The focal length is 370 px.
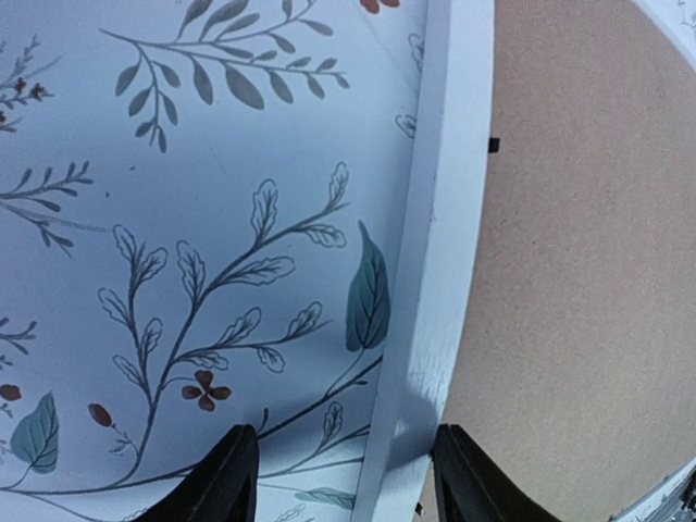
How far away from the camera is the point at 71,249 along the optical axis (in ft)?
0.249

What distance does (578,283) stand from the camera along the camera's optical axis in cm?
11.5

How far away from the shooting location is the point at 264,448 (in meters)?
0.097

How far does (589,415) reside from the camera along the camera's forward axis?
0.426 feet

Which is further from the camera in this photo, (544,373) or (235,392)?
(544,373)

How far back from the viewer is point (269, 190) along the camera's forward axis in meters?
0.089

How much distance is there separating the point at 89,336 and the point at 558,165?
154 millimetres

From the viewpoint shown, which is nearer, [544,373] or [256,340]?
[256,340]

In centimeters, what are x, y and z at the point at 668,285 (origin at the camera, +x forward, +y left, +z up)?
(14.5, -17.3, -1.6)

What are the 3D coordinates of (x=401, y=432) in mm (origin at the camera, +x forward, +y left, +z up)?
(95, -16, -49)

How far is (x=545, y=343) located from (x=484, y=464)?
2.43 inches

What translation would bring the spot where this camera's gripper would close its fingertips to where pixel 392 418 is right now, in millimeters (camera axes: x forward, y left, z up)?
(2, -13, 7)

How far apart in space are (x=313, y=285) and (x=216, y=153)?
41 millimetres

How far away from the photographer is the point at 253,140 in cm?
8.7

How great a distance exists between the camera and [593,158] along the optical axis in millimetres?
118

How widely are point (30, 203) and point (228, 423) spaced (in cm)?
8.0

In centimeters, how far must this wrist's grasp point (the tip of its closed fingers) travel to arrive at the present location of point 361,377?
2.0

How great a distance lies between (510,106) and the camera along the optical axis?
4.18 inches

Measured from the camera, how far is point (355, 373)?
10.2cm

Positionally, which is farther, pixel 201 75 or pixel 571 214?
pixel 571 214

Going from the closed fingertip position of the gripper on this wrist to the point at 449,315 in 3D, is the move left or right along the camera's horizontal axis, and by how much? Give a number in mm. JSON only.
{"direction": "right", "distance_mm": 27}

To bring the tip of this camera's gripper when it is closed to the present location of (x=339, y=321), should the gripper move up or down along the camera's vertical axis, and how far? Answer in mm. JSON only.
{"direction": "up", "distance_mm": 34}

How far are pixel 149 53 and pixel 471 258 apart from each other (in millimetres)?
100

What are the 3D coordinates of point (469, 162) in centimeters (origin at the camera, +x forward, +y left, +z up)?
(9.2, -3.3, 2.4)
